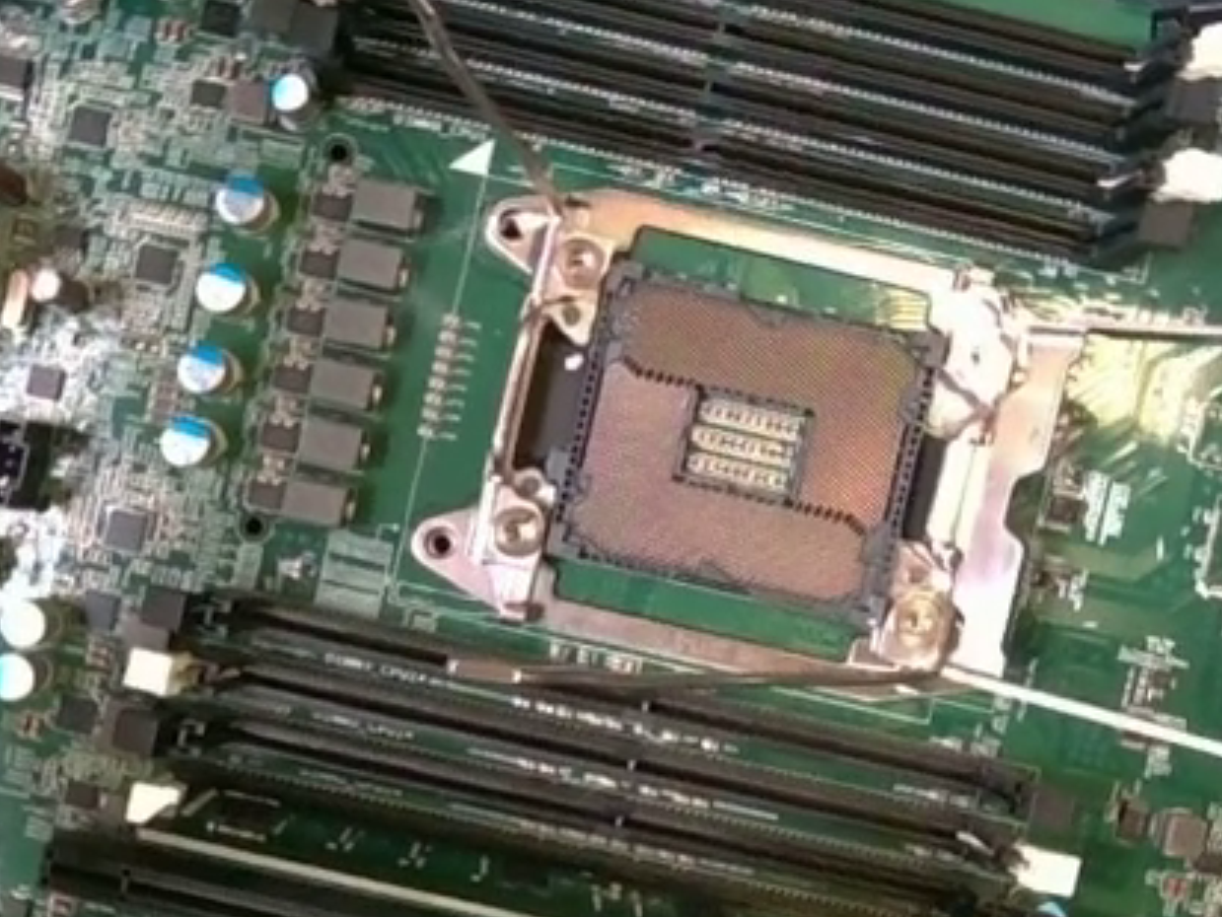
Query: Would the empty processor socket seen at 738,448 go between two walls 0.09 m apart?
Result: yes
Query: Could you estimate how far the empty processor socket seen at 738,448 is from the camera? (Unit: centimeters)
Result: 20.3
